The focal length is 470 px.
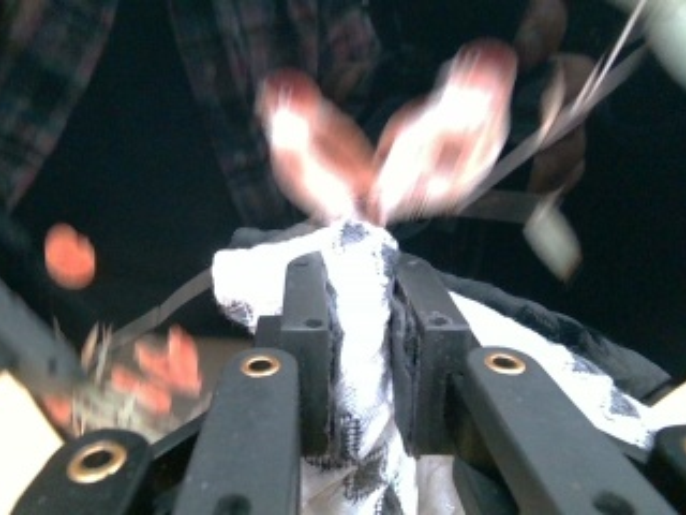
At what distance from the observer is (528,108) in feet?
0.32

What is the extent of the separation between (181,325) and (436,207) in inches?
3.03

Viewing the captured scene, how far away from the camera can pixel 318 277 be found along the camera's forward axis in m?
0.09

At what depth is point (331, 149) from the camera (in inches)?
4.15

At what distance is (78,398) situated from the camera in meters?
0.15

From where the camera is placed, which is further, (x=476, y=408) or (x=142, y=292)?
(x=142, y=292)

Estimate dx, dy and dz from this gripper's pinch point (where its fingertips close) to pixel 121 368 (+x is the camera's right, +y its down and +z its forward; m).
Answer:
(-0.073, 0.029, 0.032)

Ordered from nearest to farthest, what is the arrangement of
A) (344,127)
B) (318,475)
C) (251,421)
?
(251,421), (318,475), (344,127)

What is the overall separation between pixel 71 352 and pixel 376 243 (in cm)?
11.2

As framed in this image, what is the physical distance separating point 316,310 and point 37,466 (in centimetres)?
17.4

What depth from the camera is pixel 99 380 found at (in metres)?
0.15

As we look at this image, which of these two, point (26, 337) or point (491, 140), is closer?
point (491, 140)

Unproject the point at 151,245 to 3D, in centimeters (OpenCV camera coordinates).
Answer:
(-5.4, -0.3, 12.7)

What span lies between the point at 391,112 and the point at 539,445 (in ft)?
0.23

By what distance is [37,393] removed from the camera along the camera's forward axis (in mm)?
151

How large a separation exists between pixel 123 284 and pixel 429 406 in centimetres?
9.7

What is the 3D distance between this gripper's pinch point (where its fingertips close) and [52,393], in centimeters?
11.4

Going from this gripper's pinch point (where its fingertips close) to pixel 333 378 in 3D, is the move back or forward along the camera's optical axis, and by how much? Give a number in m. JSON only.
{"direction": "back", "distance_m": 0.027}

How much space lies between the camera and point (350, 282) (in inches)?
3.63

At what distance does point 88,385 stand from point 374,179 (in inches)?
4.69

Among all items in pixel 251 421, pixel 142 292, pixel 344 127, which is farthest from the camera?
pixel 142 292

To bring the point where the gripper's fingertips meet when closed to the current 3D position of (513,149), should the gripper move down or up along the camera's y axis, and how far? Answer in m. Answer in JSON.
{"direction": "up", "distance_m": 0.030}

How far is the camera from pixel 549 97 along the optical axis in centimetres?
9.6

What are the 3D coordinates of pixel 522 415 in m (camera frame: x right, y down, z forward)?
(0.022, 0.020, 0.059)

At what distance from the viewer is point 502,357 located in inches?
2.79

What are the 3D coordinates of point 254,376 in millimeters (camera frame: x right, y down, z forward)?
(-13, 17, 65)

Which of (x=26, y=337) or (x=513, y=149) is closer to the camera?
(x=513, y=149)
